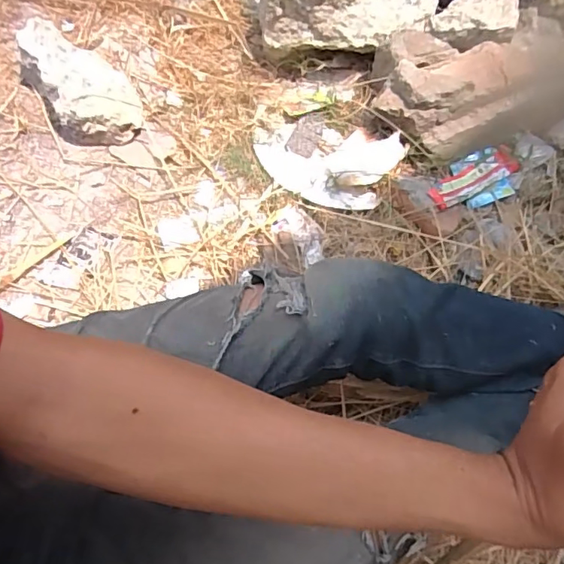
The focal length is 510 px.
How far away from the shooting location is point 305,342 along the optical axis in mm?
515

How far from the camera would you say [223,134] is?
1055 mm

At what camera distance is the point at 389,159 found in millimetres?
919

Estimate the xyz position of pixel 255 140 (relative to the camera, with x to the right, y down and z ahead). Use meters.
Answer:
(-0.054, -0.287, 1.043)

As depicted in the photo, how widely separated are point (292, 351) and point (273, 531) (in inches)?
6.41

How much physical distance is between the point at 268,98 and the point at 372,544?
35.25 inches

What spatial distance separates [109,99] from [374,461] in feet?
3.04

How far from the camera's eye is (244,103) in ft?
3.53

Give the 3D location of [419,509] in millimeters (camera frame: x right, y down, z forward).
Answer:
(72, 119, 270)

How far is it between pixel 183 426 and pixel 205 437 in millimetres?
14

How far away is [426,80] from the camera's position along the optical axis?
905 millimetres

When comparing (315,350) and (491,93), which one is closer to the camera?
(315,350)

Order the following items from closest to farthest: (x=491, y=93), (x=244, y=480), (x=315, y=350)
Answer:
(x=244, y=480), (x=315, y=350), (x=491, y=93)

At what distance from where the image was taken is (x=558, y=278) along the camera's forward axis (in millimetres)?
812

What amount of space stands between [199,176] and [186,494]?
2.639 ft

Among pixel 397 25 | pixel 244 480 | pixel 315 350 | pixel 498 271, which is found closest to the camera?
pixel 244 480

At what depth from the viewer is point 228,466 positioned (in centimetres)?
27.7

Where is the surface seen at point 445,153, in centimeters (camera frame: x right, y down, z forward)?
(30.6, -24.0, 96.4)

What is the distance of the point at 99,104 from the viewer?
0.98 m

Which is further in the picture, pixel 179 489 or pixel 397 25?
pixel 397 25

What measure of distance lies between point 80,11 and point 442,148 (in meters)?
0.86

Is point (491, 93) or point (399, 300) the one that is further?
point (491, 93)

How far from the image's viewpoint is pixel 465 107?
3.052 feet
